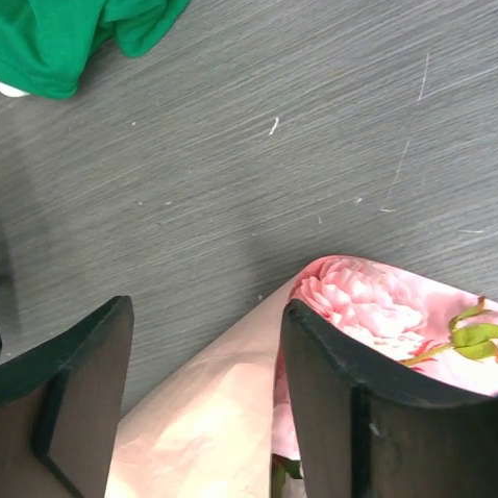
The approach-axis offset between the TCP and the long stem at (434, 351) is 3 cm.
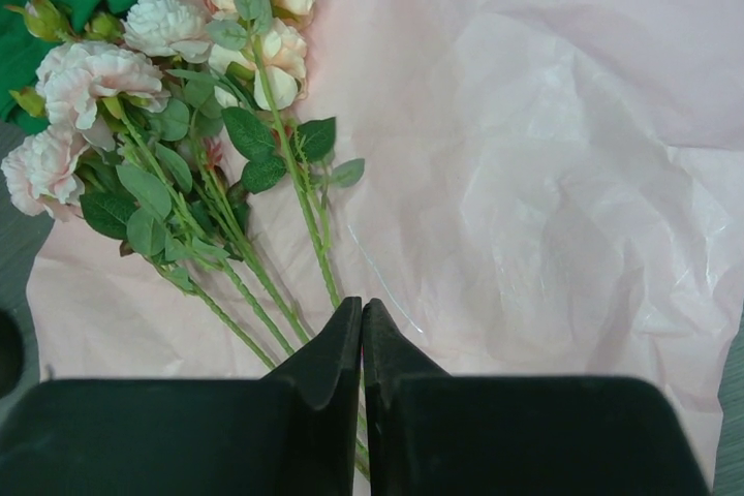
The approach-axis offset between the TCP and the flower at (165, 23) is 25 cm.
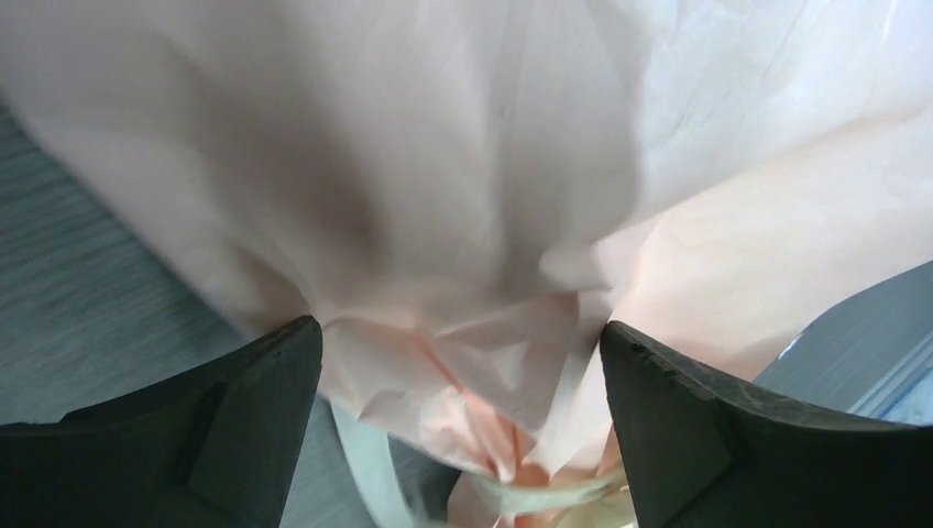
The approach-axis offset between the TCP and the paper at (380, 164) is 2 cm.
